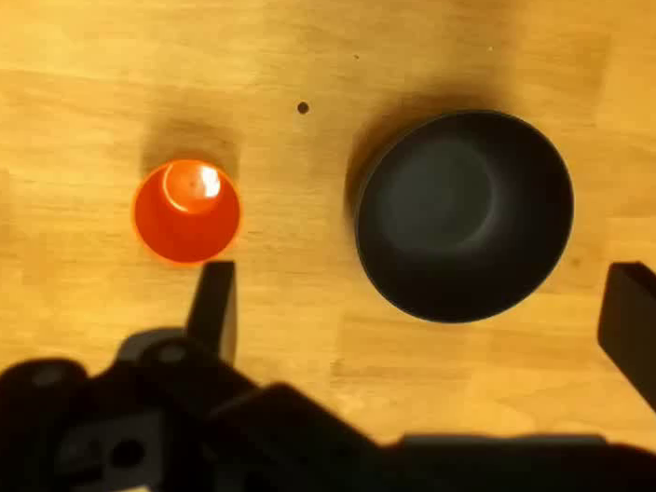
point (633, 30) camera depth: 55.4 centimetres
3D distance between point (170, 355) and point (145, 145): 44.8 centimetres
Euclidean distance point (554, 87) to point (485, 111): 10.2 centimetres
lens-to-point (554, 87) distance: 56.1 centimetres
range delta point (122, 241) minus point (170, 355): 44.4 centimetres
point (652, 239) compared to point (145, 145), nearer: point (145, 145)
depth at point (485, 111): 49.6 centimetres
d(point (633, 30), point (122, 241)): 44.8 centimetres
